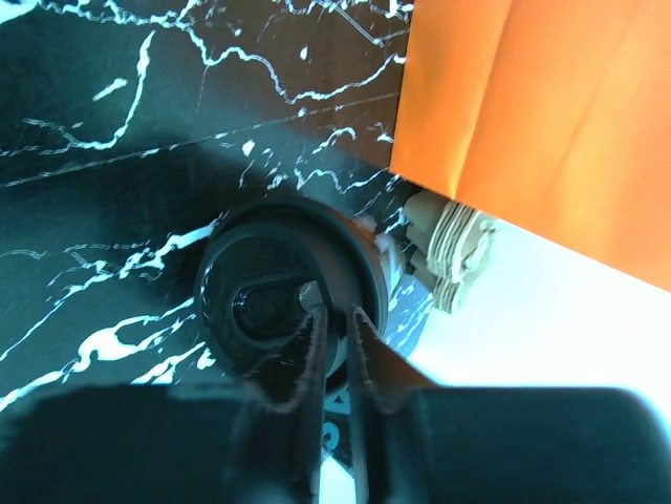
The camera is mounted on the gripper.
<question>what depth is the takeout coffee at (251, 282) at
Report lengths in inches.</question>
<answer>6.4 inches</answer>
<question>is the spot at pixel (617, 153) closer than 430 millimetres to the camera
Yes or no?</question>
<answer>yes</answer>
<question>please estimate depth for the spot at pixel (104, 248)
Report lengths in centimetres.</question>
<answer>14.5 centimetres</answer>
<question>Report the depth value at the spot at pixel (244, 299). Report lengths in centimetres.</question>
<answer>17.1 centimetres</answer>
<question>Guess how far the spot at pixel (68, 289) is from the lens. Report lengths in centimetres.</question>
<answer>14.1 centimetres</answer>
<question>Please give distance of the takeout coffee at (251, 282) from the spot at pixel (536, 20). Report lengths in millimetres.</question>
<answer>189 millimetres</answer>
